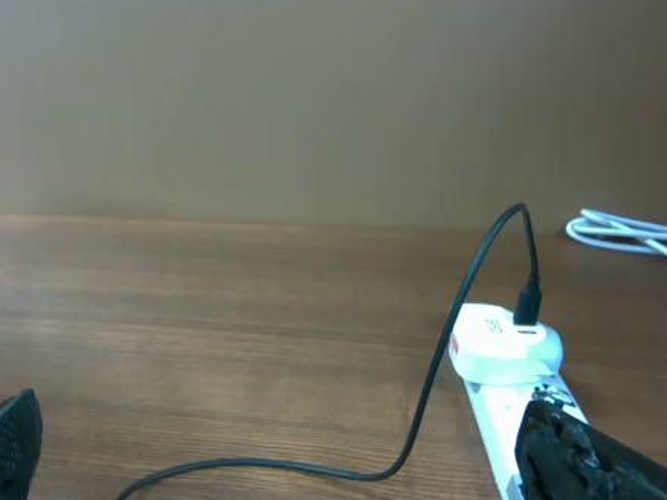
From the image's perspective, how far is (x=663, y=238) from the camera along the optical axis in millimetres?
643

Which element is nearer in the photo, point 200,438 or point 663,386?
point 200,438

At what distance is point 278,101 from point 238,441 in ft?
1.29

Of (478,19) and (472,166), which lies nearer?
(478,19)

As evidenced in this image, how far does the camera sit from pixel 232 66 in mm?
555

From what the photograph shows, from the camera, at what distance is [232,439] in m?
0.32

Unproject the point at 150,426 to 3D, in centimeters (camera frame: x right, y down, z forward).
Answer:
(-12.4, 11.9, 32.5)

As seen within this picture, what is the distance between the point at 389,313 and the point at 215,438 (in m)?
0.21

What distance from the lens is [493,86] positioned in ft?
1.90

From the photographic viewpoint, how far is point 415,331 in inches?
17.67

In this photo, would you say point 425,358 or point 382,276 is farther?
point 382,276

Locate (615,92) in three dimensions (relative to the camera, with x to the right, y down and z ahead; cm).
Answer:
(31.6, -17.9, 58.8)

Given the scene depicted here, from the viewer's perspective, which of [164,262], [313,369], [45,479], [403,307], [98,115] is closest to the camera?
[45,479]

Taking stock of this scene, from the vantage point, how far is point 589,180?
0.64 meters

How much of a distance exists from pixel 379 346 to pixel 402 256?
0.570 feet

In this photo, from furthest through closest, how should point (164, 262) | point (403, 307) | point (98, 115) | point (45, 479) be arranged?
1. point (98, 115)
2. point (164, 262)
3. point (403, 307)
4. point (45, 479)

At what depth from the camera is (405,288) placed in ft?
1.69

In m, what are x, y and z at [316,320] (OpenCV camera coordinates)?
(-0.016, 0.064, 0.452)

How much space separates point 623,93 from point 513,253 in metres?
0.22

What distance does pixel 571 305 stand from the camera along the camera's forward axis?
508 mm

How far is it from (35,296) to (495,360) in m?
0.41

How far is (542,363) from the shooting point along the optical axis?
1.153 ft

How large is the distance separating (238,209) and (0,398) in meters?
0.36
